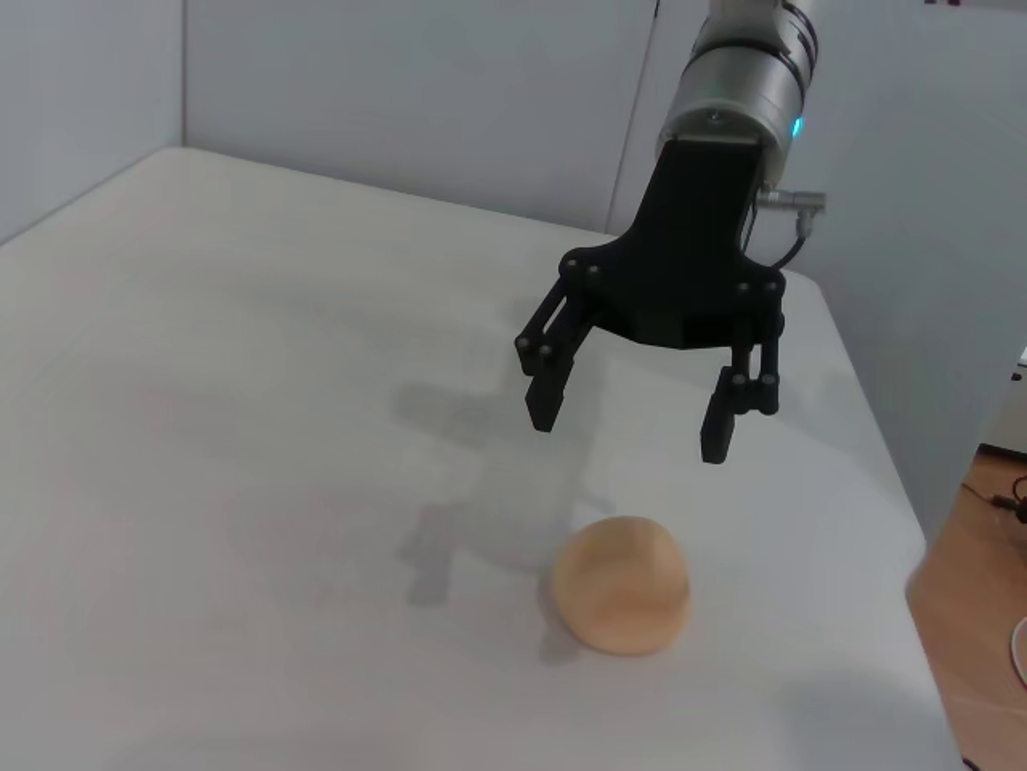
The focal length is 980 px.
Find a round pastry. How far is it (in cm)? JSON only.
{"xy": [625, 583], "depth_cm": 43.3}
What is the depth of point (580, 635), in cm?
41.9
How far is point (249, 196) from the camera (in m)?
0.791
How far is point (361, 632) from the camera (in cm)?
40.1
